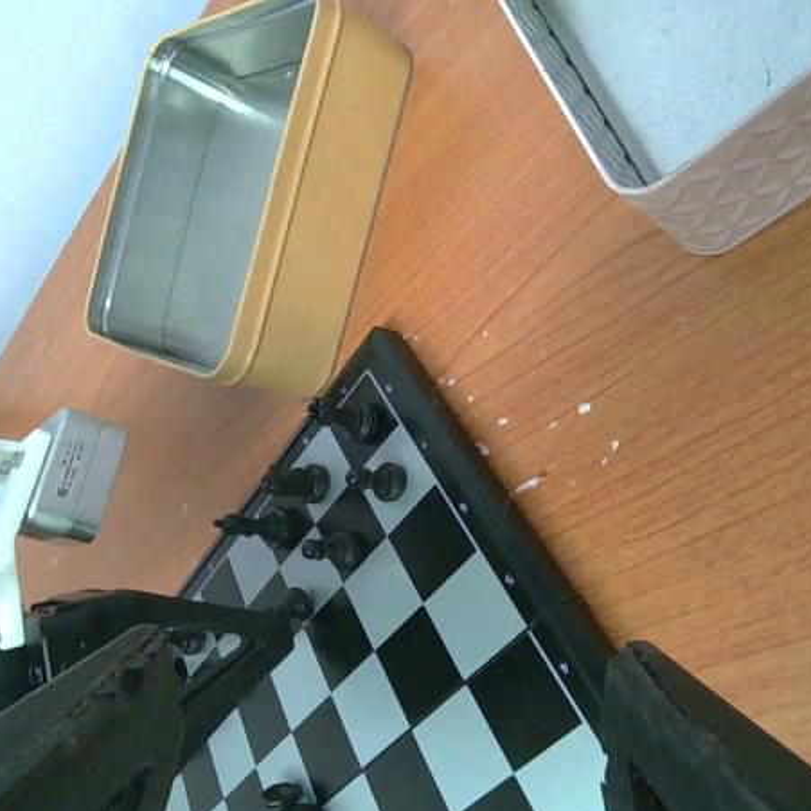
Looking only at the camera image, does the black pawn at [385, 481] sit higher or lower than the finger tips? higher
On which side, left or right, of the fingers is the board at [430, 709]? right
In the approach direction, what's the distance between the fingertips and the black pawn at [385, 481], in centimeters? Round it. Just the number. 16
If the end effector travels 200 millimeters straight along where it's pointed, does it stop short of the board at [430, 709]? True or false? false
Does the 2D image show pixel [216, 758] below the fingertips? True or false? true
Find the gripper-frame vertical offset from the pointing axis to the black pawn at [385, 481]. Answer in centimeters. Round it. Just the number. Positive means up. -7
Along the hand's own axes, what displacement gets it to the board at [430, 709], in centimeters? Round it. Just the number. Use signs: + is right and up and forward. 1, -13, 11
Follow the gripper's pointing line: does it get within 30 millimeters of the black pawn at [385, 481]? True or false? false
